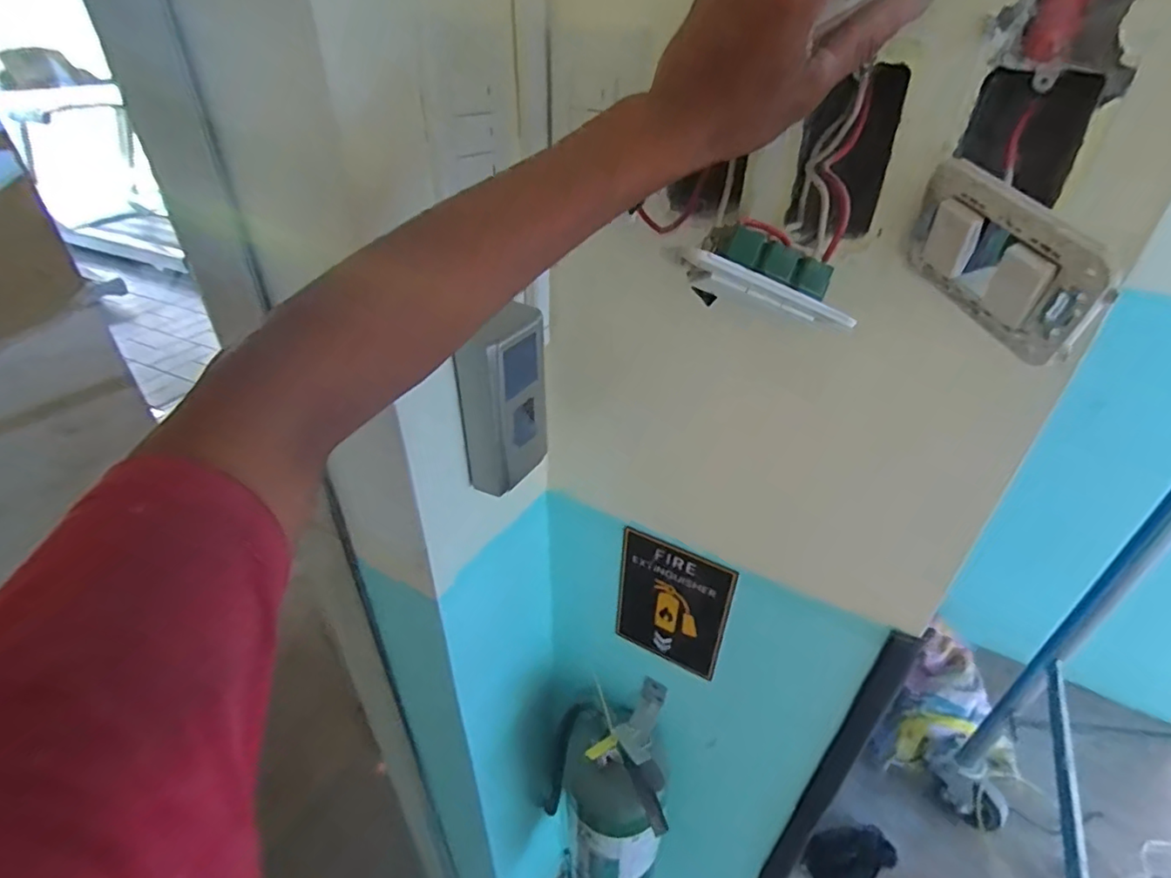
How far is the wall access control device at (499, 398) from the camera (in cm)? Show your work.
Opposite edges: (498, 313), (504, 494)
True size ≈ 15.0 cm
Apparent size = √((504 − 498)² + (494 − 313)²) = 181 px
Focal length ≈ 570 px
Depth = focal length × true size / apparent size = 570 × 15.0 / 181 = 47.2 cm
